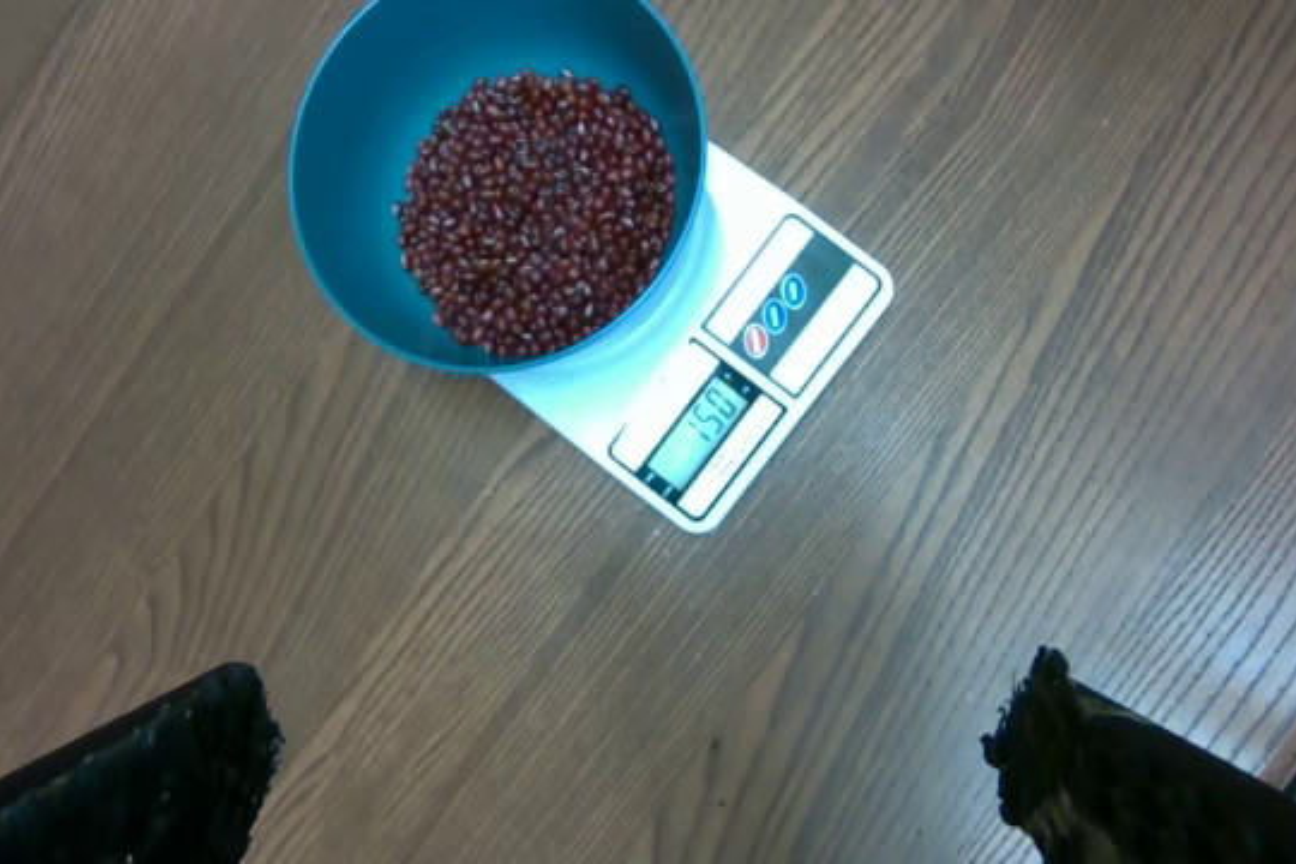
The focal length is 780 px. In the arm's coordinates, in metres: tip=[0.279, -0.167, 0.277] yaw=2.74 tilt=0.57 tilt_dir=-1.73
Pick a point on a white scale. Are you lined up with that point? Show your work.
White scale: pixel (680, 399)
Where the gripper would land: (743, 559)
Gap right in the image ≈ -0.027 m
Gap up in the image ≈ 0.074 m
Image right, in the arm's axes = (cos(yaw), sin(yaw)) = (cos(2.74), sin(2.74)) = (-0.920, 0.391)
Image up, in the arm's axes = (-sin(yaw), cos(yaw)) = (-0.391, -0.920)
Move = gap right × image right + gap up × image up = -0.027 × (-0.920, 0.391) + 0.074 × (-0.391, -0.920) = (-0.004, -0.079) m
Target = tip + move = (0.279, -0.167) + (-0.004, -0.079) = (0.275, -0.246) m
Length of the move = √((-0.004)² + (-0.079)²) = 0.079 m
Lined up (within 0.02 m)? 0.079 ≥ 0.02, so no
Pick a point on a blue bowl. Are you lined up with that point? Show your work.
Blue bowl: pixel (402, 63)
Where the gripper would land: (743, 559)
Gap right in the image ≈ -0.142 m
Gap up in the image ≈ 0.214 m
Image right, in the arm's axes = (cos(yaw), sin(yaw)) = (cos(2.74), sin(2.74)) = (-0.920, 0.391)
Image up, in the arm's axes = (-sin(yaw), cos(yaw)) = (-0.391, -0.920)
Move = gap right × image right + gap up × image up = -0.142 × (-0.920, 0.391) + 0.214 × (-0.391, -0.920) = (0.047, -0.252) m
Target = tip + move = (0.279, -0.167) + (0.047, -0.252) = (0.326, -0.419) m
Length of the move = √(0.047² + (-0.252)²) = 0.256 m
Lined up (within 0.02 m)? 0.256 ≥ 0.02, so no
